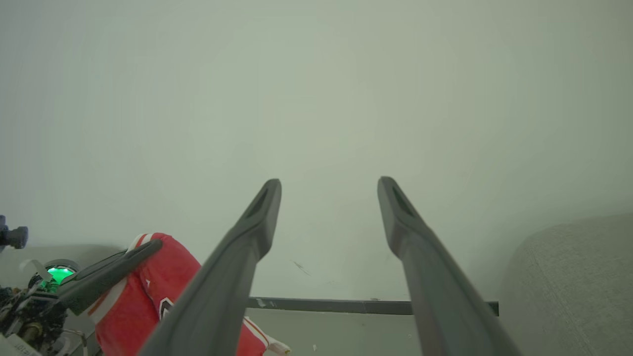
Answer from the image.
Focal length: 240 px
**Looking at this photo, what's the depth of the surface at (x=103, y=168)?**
~30.1 inches

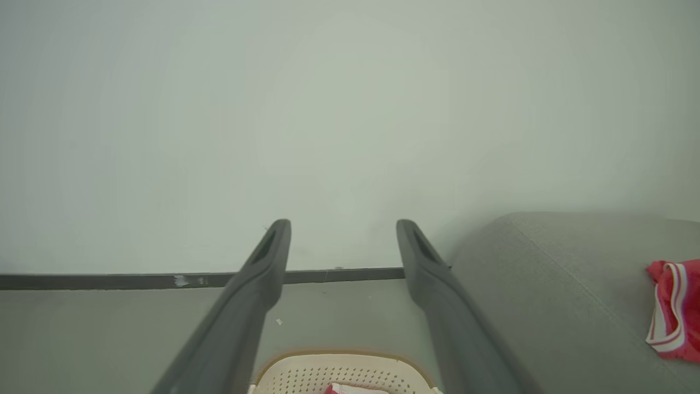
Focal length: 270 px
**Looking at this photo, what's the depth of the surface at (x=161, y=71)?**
~14.8 inches

